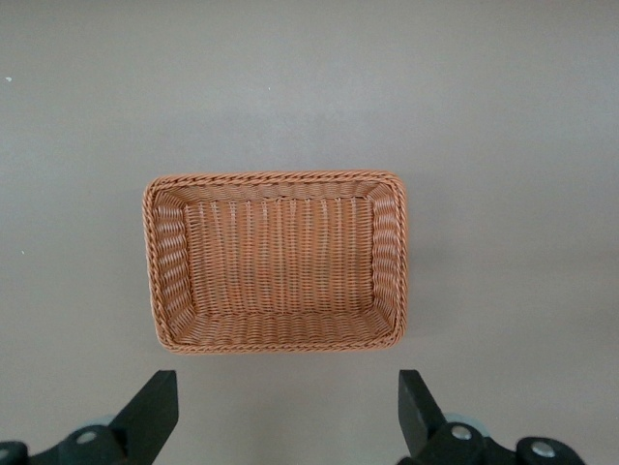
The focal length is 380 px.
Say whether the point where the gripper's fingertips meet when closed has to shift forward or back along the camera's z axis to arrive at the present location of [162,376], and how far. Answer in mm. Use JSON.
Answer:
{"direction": "back", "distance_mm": 23}

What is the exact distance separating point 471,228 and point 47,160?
2.015ft

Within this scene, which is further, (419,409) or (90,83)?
(90,83)

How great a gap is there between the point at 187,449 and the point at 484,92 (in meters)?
0.698

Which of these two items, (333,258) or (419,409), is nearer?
(419,409)

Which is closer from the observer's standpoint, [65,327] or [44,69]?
[44,69]

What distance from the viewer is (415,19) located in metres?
0.503

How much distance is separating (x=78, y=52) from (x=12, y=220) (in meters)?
0.256

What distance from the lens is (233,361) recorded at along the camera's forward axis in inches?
22.42

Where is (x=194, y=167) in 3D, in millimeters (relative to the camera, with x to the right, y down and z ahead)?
(-166, -98, 529)

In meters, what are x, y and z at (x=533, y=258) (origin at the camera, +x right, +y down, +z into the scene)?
(0.329, 0.032, 0.555)

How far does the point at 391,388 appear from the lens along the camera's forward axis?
1.900 ft

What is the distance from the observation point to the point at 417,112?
1.711 feet

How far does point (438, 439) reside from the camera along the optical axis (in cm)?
10.3

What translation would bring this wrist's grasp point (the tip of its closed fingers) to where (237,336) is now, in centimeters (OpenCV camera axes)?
(-9.5, 7.8, 36.3)

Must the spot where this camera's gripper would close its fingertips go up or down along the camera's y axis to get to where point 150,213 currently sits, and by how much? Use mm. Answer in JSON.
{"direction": "up", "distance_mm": 92}

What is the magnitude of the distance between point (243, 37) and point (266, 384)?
501 mm

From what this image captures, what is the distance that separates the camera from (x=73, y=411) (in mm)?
580

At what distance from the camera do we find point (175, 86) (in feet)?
1.680

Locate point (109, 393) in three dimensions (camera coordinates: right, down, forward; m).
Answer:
(-0.314, 0.243, 0.576)

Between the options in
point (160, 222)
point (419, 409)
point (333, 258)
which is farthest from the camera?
point (333, 258)

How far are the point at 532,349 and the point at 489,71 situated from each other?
0.418 meters

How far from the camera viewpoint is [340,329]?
1.749ft

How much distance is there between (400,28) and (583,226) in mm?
389

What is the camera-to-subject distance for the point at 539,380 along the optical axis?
1.910 ft

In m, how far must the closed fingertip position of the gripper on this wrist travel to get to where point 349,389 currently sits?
0.455

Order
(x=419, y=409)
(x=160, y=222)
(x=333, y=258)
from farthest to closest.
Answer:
(x=333, y=258), (x=160, y=222), (x=419, y=409)
